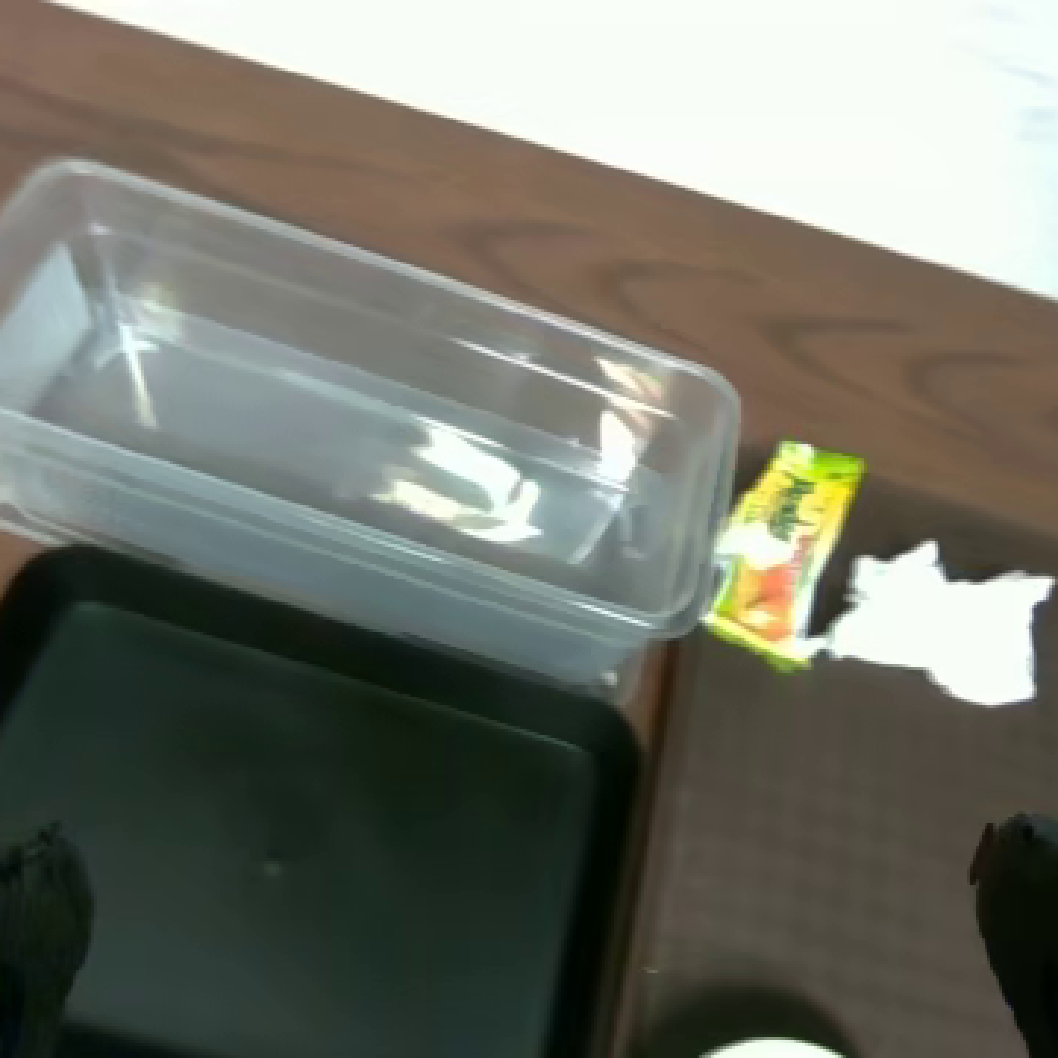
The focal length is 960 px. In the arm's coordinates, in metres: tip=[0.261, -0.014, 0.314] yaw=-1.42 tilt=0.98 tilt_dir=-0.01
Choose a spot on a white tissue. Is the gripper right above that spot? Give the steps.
White tissue: pixel (927, 621)
Spot straight below the gripper: (328, 1005)
Error right in the picture ≈ 0.277 m
Error up in the picture ≈ 0.179 m
Picture right, in the arm's axes = (cos(yaw), sin(yaw)) = (cos(-1.42), sin(-1.42)) = (0.150, -0.989)
Picture up, in the arm's axes = (-sin(yaw), cos(yaw)) = (0.989, 0.150)
Move = error right × picture right + error up × picture up = 0.277 × (0.150, -0.989) + 0.179 × (0.989, 0.150) = (0.219, -0.247) m
New position = tip + move = (0.261, -0.014) + (0.219, -0.247) = (0.480, -0.261) m
Length of the move = √(0.219² + (-0.247)²) = 0.330 m
Lined up (within 0.02 m)? 0.330 ≥ 0.02, so no
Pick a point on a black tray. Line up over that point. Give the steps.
Black tray: pixel (333, 797)
Spot straight below the gripper: (328, 1005)
Error right in the picture ≈ -0.006 m
Error up in the picture ≈ 0.080 m
Picture right, in the arm's axes = (cos(yaw), sin(yaw)) = (cos(-1.42), sin(-1.42)) = (0.150, -0.989)
Picture up, in the arm's axes = (-sin(yaw), cos(yaw)) = (0.989, 0.150)
Move = error right × picture right + error up × picture up = -0.006 × (0.150, -0.989) + 0.080 × (0.989, 0.150) = (0.078, 0.018) m
New position = tip + move = (0.261, -0.014) + (0.078, 0.018) = (0.339, 0.004) m
Length of the move = √(0.078² + 0.018²) = 0.080 m
Lined up before the move (within 0.02 m)? 0.080 ≥ 0.02, so no
